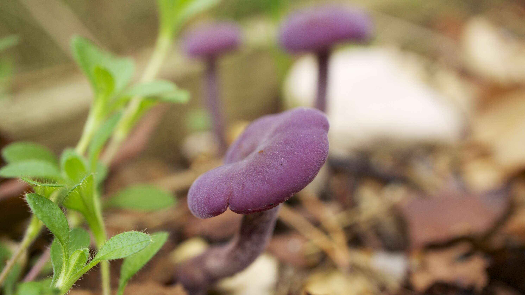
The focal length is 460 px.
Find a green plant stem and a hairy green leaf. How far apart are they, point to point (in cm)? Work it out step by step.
Green plant stem: at (137, 100), depth ≈ 10.0 cm
Hairy green leaf: at (142, 198), depth ≈ 9.1 cm
Difference in the image plane ≈ 2.0 cm
Depth difference = 10.0 - 9.1 = 0.9 cm
Straight-line distance = √(difference in the image plane² + depth difference²) = √(2.0² + 0.9²) = 2.2 cm
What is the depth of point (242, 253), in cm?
7.8
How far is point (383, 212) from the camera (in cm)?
11.5
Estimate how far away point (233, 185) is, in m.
0.063
